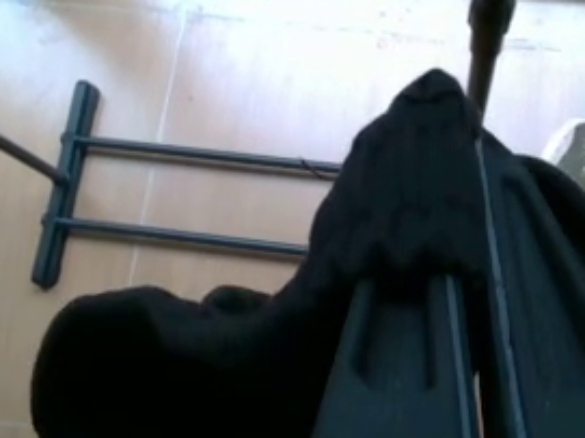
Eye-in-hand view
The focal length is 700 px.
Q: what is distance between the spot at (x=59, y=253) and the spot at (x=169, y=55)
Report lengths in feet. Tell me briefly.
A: 1.4 feet or so.
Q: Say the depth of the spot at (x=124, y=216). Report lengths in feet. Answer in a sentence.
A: It's 4.5 feet away.
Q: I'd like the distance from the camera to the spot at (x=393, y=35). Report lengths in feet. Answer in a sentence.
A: The spot at (x=393, y=35) sits about 4.4 feet away.
